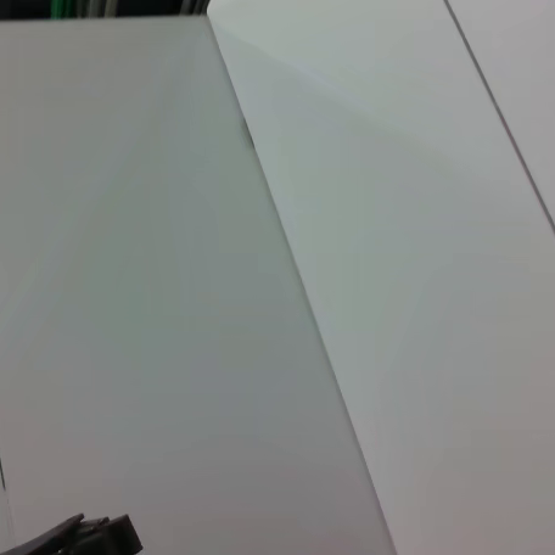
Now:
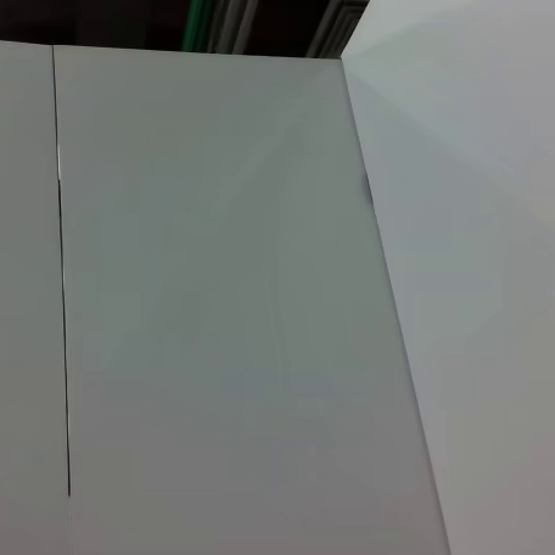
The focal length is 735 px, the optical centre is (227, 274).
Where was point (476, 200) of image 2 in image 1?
[343, 128]
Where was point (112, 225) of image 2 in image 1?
[6, 196]
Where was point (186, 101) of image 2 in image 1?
[62, 69]
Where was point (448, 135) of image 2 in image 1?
[312, 73]
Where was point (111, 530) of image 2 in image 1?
[48, 480]
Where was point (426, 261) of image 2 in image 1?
[308, 192]
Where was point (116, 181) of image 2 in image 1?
[3, 154]
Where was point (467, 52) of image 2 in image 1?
out of view
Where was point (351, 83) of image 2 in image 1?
[218, 36]
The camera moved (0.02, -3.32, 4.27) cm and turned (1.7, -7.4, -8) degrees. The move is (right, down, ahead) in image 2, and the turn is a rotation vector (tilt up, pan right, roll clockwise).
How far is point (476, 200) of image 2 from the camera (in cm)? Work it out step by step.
Match in image 1: (343, 128)
Lens distortion: small
With the camera's turn undone = (343, 128) rotated by (-1.7, 7.4, 8) degrees = (460, 171)
Parallax in y = 171 - 200 = -29 px
Pixels from centre = 171 - 274 = -103 px
Depth = (focal length * move down - pixels from centre * move ahead) / parallax = (735 * (-3.32) - (-103) * 4.27) / (-29) = (-2440.2 - (-439.81)) / (-29) = -2000.39 / (-29) = 69.0 cm
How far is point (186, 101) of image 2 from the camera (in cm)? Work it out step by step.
Match in image 1: (62, 69)
Lens distortion: small
With the camera's turn undone = (62, 69) rotated by (-1.7, 7.4, 8) degrees = (188, 82)
Parallax in y = 82 - 101 = -19 px
Pixels from centre = 82 - 274 = -192 px
Depth = (focal length * move down - pixels from centre * move ahead) / parallax = (735 * (-3.32) - (-192) * 4.27) / (-19) = (-2440.2 - (-819.84)) / (-19) = -1620.36 / (-19) = 85.3 cm
